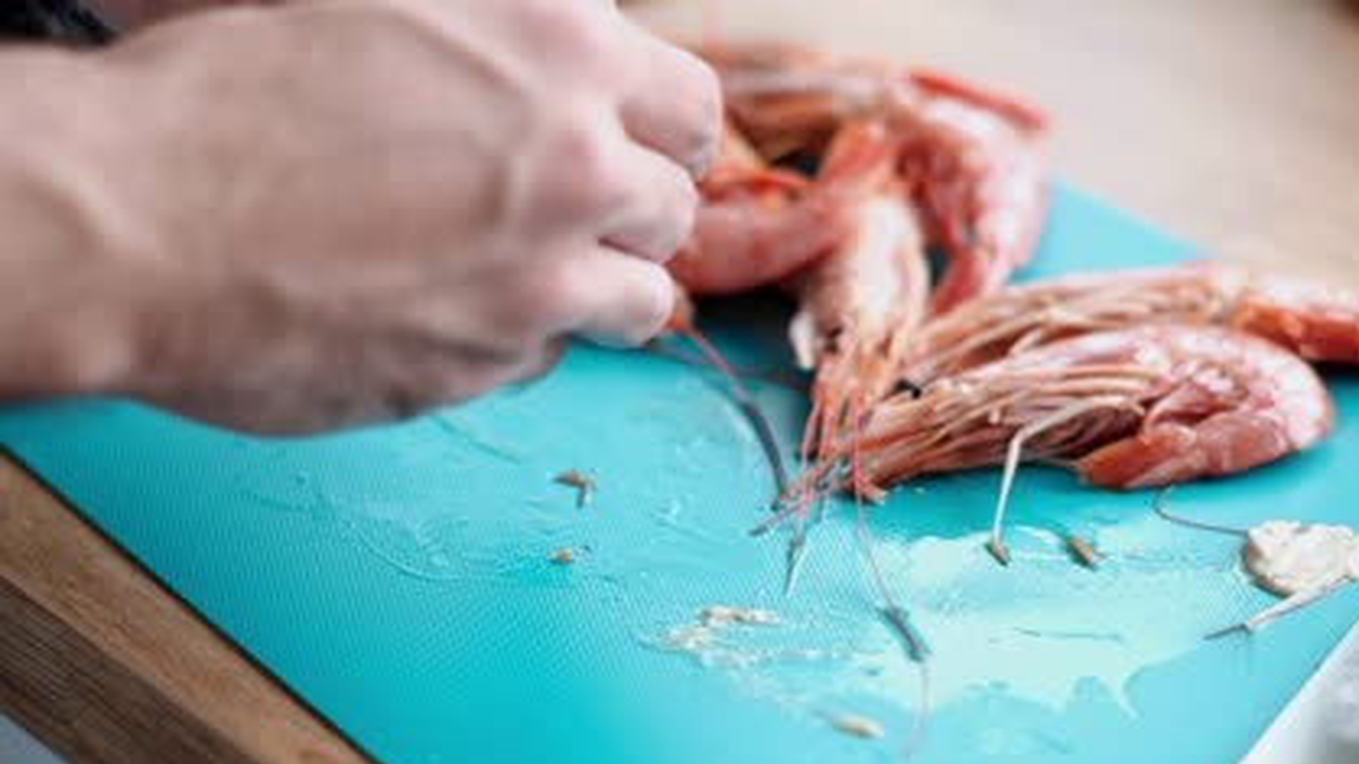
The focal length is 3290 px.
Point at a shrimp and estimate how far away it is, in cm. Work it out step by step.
Pixel: (1107, 411)
Edge pixels: (856, 440), (1324, 391)
Size in pixels = √((1324 − 856)² + (440 − 391)²) = 471 px
True size ≈ 10.5 cm
Depth = focal length × true size / size in pixels = 3290 × 10.5 / 471 = 73.3 cm
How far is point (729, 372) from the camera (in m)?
0.762
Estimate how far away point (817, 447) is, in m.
0.728
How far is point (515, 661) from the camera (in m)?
0.648
